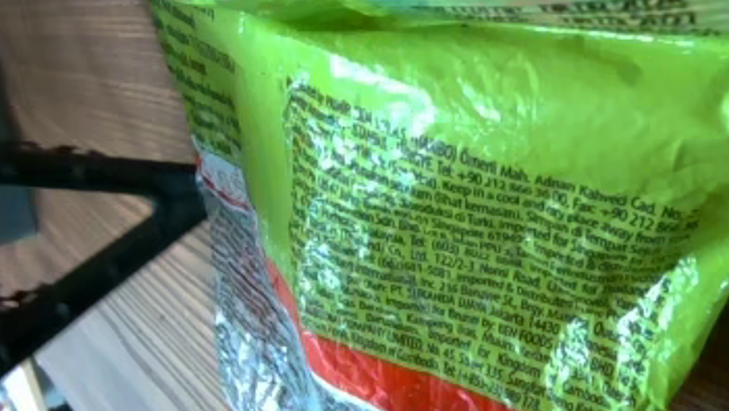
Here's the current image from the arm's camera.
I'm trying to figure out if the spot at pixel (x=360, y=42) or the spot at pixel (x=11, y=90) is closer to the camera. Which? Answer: The spot at pixel (x=360, y=42).
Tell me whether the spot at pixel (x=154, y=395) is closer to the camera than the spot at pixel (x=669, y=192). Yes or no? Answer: No.
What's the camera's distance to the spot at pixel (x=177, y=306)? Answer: 27.8 cm.
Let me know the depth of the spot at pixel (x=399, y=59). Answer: 8.3 cm.
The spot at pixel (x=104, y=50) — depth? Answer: 24.9 cm.
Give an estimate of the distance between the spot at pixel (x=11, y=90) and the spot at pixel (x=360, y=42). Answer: 35.5 cm.
